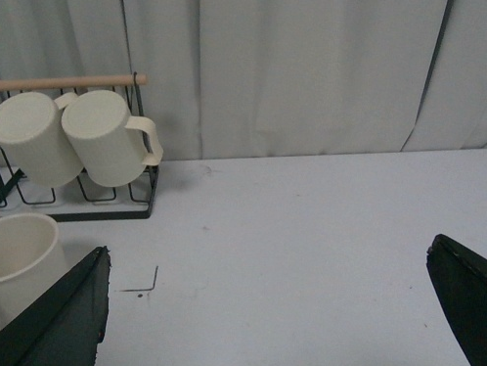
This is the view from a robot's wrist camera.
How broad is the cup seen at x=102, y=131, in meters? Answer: Maybe 0.087 meters.
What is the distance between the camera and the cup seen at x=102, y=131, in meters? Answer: Its depth is about 0.426 meters.
